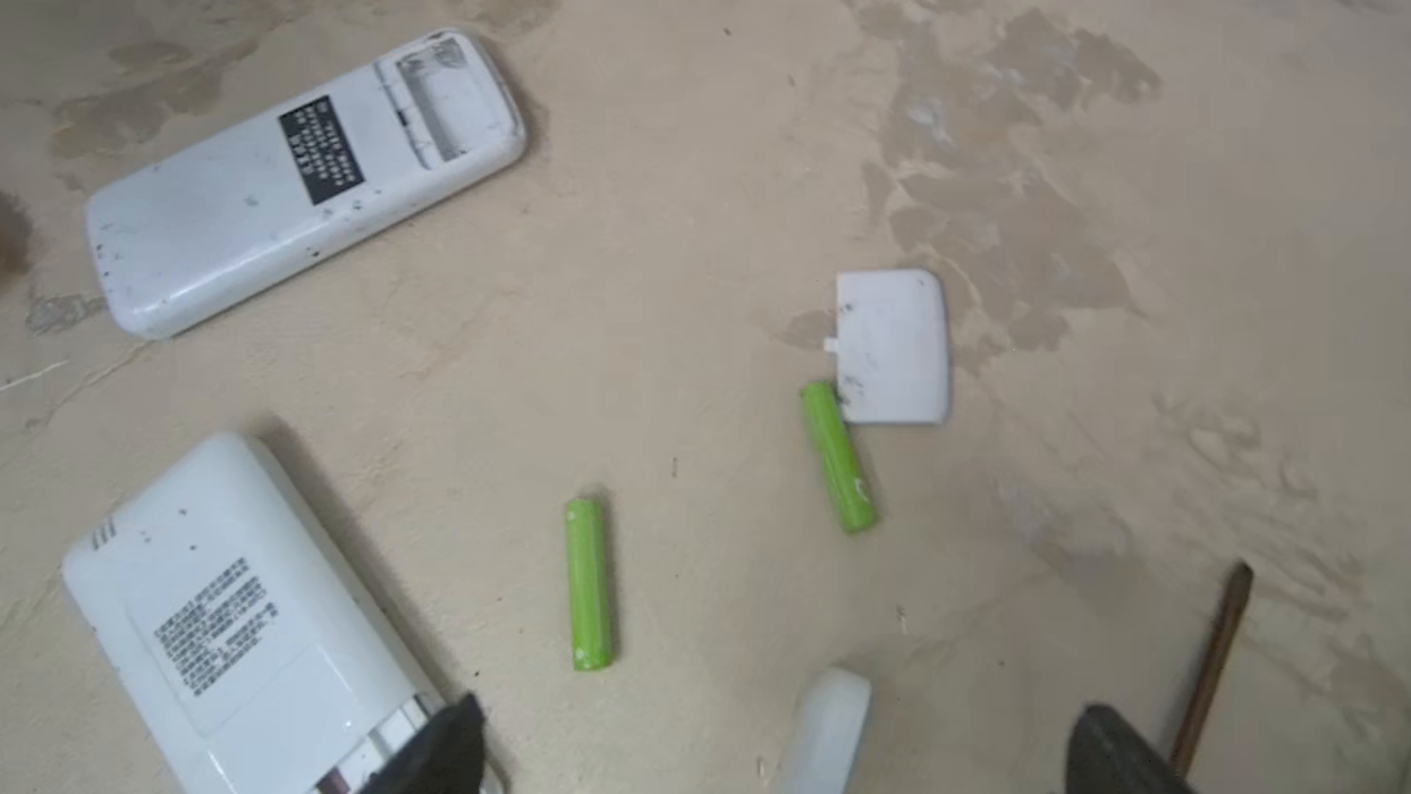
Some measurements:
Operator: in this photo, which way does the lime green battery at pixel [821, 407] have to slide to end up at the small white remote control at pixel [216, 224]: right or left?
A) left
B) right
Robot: A
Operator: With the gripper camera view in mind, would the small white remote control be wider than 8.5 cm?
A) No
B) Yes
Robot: A
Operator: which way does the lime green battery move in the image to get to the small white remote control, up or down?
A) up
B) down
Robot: A
